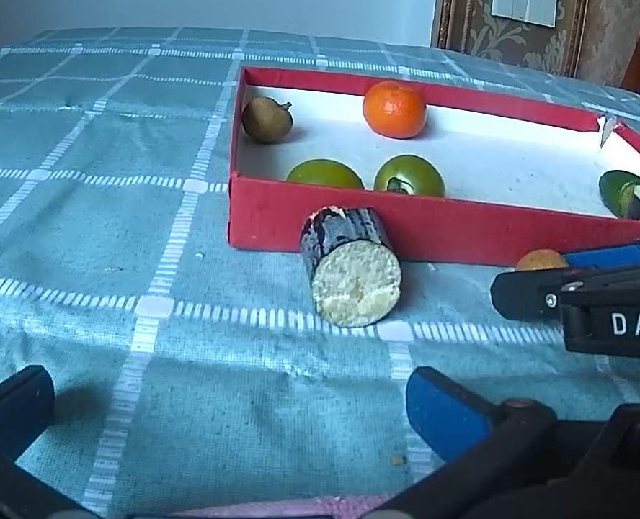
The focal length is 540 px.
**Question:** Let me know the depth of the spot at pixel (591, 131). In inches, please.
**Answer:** 16.3 in

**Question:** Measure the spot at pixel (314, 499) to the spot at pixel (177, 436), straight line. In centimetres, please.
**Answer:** 4.4 cm

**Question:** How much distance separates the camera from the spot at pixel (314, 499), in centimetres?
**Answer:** 13.0 cm

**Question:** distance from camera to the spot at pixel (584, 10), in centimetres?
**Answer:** 98.8 cm

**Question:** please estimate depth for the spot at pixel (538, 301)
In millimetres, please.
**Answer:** 186 mm

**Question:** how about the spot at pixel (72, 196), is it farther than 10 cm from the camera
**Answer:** Yes

